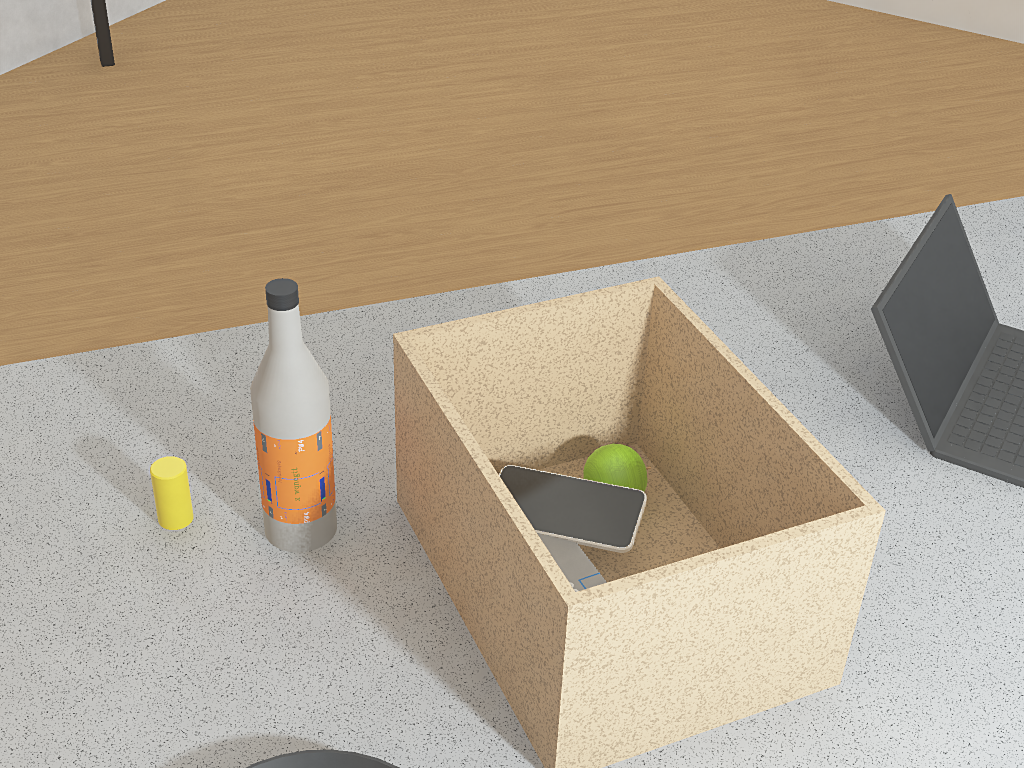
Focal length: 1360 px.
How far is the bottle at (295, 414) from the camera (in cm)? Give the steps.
Physical size ≈ 7.3 cm
Edge pixels: (253, 417), (329, 412)
Size in pixels = √((329 - 253)² + (417 - 412)²) = 76 px
Depth = focal length · physical size / size in pixels = 1360 · 7.3 / 76 = 130.6 cm
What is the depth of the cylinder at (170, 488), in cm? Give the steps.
Physical size ≈ 7.8 cm
Edge pixels: (166, 457), (176, 529)
Size in pixels = √((176 - 166)² + (529 - 457)²) = 73 px
Depth = focal length · physical size / size in pixels = 1360 · 7.8 / 73 = 145.3 cm
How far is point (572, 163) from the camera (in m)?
3.52
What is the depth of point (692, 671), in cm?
117.7
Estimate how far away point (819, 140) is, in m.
3.68
